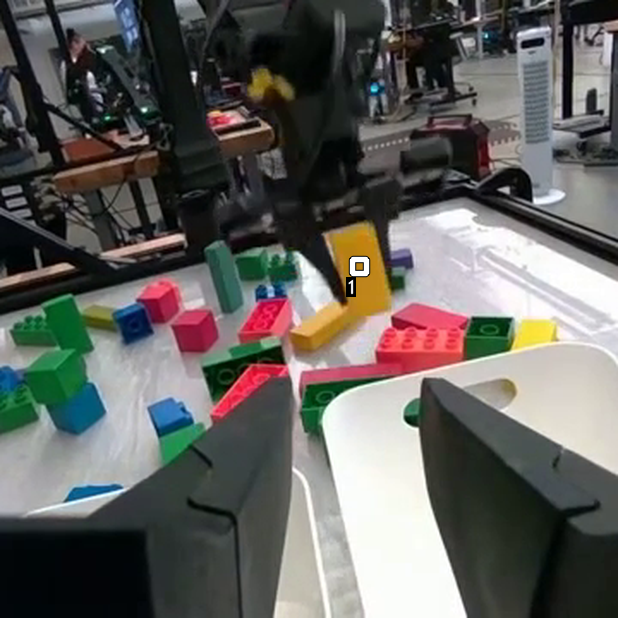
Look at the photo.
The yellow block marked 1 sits 28.9 cm from the gripper's fingertips.
